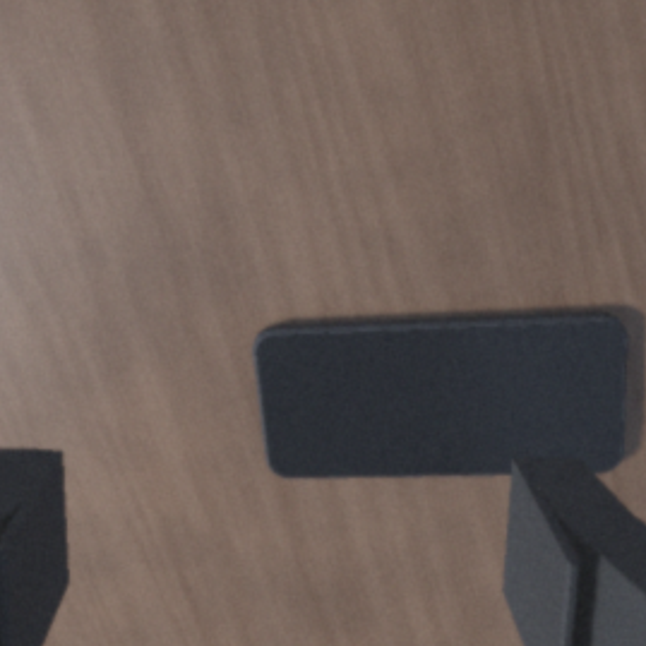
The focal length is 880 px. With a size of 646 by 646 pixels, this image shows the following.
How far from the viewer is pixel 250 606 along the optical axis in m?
0.467

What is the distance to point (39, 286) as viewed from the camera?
39.9cm

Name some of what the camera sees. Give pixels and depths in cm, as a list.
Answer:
- phone [440, 395]: 39.8 cm

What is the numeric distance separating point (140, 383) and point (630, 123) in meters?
0.242

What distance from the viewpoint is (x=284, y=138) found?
1.187 feet

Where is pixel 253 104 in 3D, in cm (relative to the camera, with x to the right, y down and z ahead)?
(-2.9, -9.0, 35.7)

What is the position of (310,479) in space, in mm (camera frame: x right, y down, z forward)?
(-6, 73, 423)

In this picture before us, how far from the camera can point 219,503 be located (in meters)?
0.441

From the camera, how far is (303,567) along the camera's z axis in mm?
454

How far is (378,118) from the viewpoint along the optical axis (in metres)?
0.356

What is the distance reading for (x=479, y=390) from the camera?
39.5 cm

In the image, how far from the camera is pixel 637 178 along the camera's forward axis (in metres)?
0.359
